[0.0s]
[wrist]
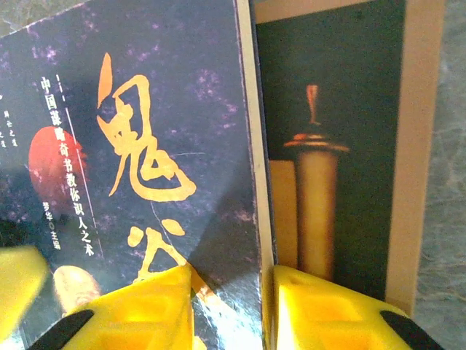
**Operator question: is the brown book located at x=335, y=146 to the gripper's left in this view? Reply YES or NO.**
NO

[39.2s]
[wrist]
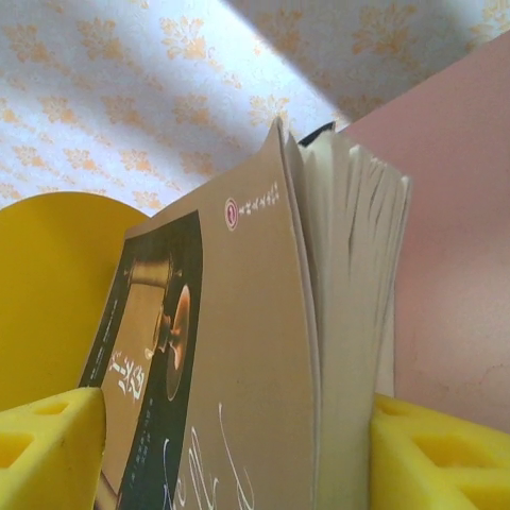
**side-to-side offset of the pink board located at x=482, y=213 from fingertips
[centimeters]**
9.0 cm right

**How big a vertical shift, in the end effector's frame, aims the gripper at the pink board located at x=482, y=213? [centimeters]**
2.2 cm up

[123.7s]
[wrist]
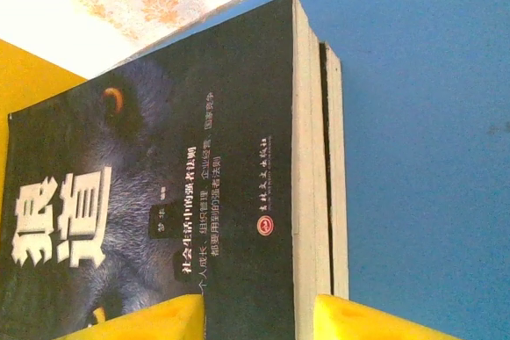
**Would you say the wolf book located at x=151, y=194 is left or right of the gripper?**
left

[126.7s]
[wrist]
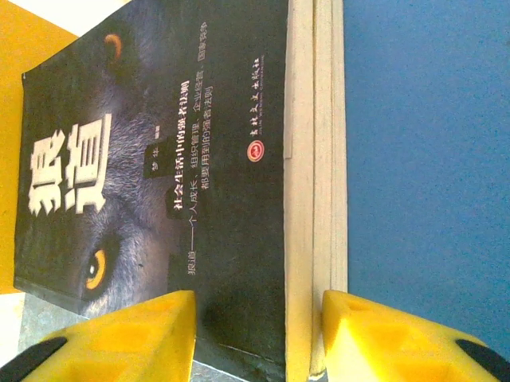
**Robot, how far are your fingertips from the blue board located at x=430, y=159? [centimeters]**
7.4 cm

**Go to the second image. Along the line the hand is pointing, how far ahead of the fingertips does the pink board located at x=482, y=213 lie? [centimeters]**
6.6 cm

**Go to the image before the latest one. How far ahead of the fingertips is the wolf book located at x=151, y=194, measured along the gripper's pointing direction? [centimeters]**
5.7 cm

